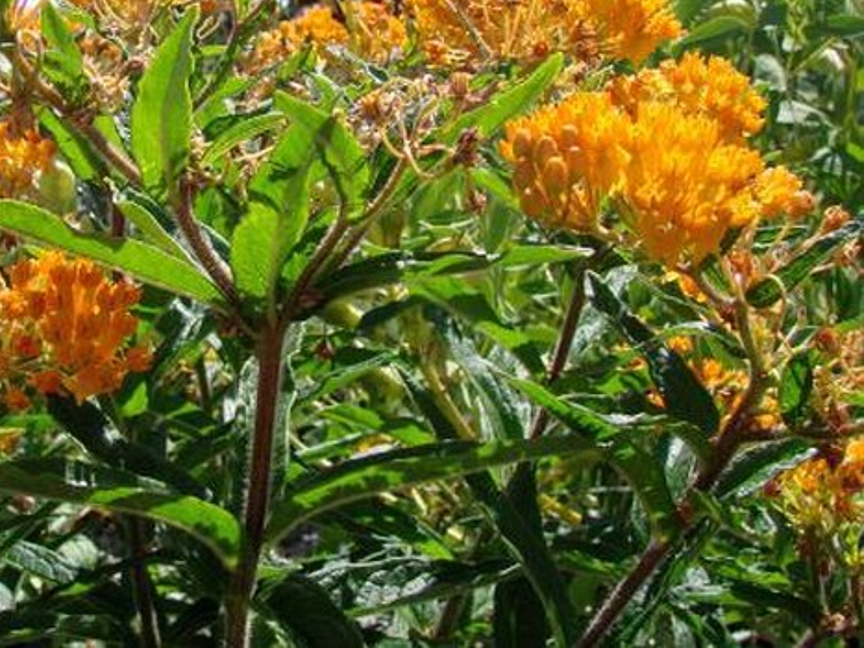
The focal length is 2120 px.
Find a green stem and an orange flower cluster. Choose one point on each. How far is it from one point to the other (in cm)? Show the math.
Green stem: at (256, 482), depth: about 46.7 cm
Orange flower cluster: at (652, 162), depth: about 42.3 cm
Difference across the image: about 10.5 cm
Depth difference = 46.7 - 42.3 = 4.4 cm
Total distance = sqrt(difference across the image^2 + depth difference^2) = sqrt(10.5^2 + 4.4^2) = 11.4 cm
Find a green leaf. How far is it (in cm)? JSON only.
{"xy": [89, 497], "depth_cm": 43.4}
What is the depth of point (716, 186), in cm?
41.8
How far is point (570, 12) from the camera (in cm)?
51.7
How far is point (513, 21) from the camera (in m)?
0.510
